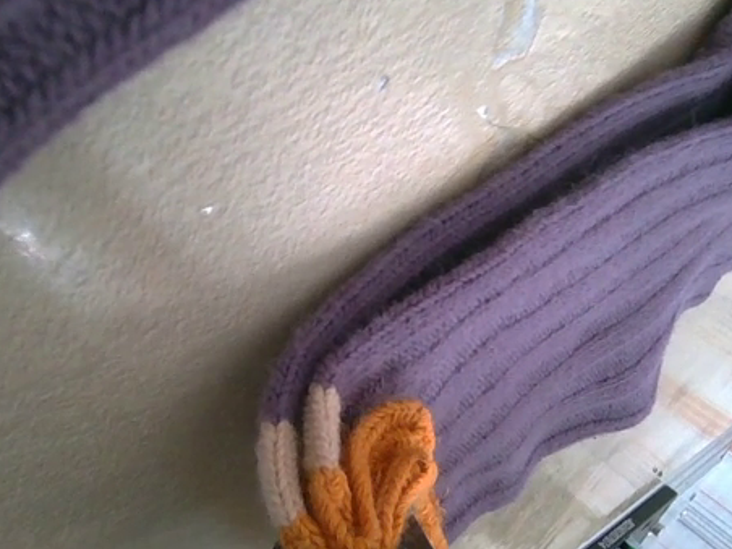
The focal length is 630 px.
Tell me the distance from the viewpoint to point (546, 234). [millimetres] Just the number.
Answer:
103
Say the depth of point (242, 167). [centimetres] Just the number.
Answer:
6.8
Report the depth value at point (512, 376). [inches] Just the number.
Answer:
4.7
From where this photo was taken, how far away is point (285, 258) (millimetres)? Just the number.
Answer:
80
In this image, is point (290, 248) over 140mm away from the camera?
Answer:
No.
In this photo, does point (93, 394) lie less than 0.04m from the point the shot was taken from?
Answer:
No.
